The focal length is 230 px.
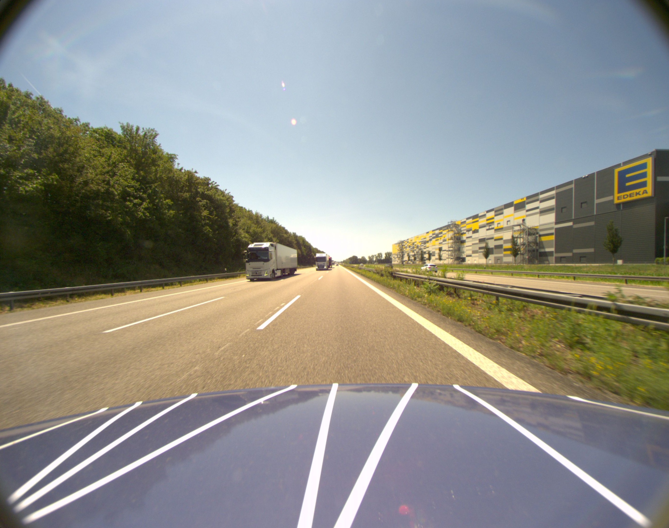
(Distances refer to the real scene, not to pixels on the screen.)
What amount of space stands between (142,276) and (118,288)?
686 centimetres

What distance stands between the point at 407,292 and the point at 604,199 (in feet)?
314

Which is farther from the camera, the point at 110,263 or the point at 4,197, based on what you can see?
the point at 110,263

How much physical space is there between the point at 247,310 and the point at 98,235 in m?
17.9

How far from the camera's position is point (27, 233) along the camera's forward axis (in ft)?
43.4

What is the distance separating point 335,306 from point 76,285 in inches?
622

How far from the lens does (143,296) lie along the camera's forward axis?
14177 millimetres

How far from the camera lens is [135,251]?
69.3 ft

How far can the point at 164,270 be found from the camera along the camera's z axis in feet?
76.5

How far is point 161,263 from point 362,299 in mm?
22866

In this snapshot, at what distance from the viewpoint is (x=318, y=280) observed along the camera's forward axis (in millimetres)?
22792

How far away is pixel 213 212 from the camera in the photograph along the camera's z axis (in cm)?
3368

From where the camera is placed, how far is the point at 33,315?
29.4ft

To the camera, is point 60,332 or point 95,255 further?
point 95,255

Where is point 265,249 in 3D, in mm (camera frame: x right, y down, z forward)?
(-7035, -1668, 23418)

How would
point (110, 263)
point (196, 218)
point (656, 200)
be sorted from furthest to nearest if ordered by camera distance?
point (656, 200), point (196, 218), point (110, 263)

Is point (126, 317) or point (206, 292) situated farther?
point (206, 292)

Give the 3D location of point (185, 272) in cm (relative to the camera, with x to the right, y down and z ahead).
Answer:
(-1694, 64, 2655)

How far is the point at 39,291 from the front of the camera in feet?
41.3

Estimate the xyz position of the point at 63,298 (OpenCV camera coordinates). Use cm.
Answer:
(-1504, 175, 1300)

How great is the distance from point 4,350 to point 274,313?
583cm

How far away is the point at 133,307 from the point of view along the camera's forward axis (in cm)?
1015

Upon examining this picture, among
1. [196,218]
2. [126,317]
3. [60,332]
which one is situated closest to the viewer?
[60,332]
